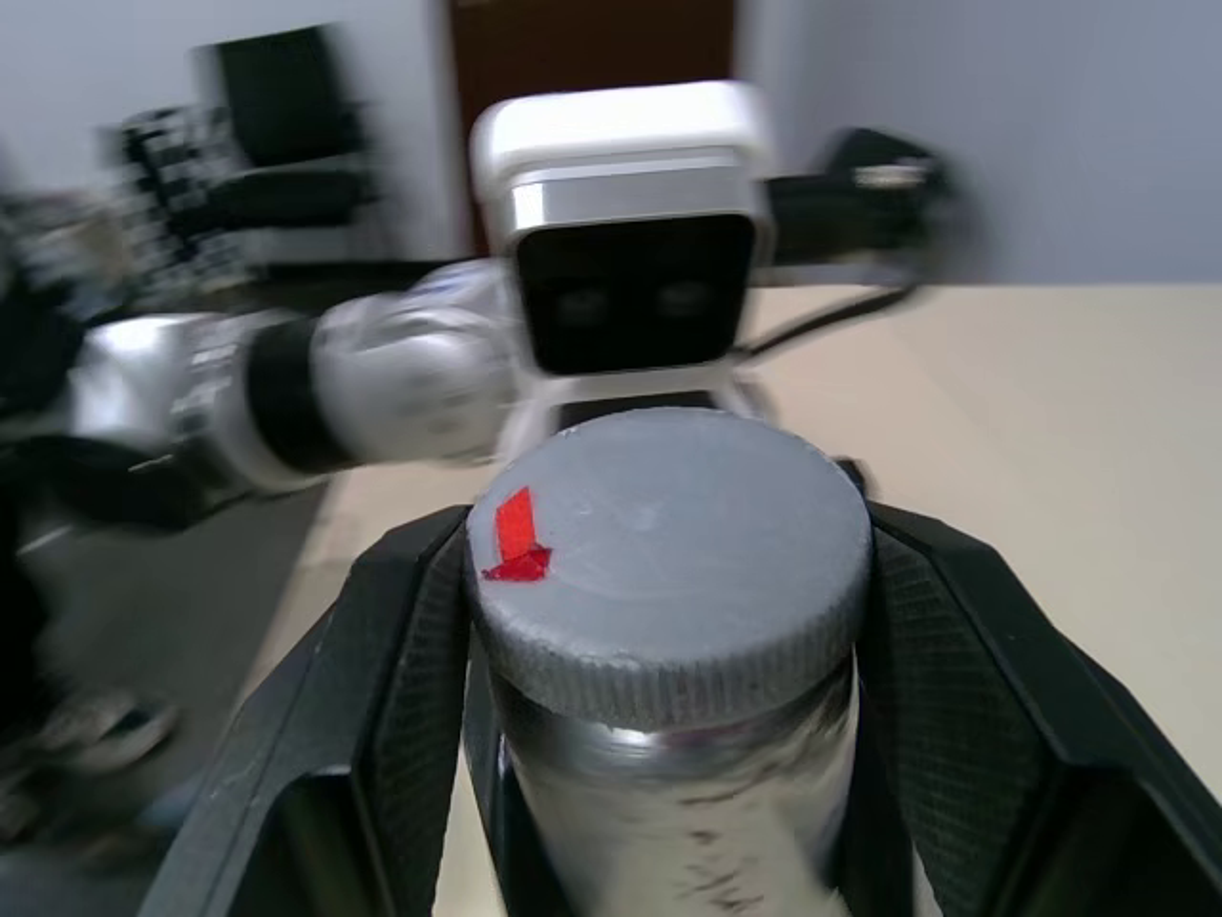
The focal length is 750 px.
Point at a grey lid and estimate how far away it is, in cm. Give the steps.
Location: (697, 600)
Edge pixels: (472, 569), (867, 569)
Size in the image = 867 - 472 = 395 px
Physical size ≈ 4.3 cm
Distance = focal length * physical size / size in the image = 750 * 4.3 / 395 = 8.2 cm
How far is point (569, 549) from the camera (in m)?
0.084
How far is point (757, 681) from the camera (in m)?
0.073
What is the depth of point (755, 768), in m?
0.077
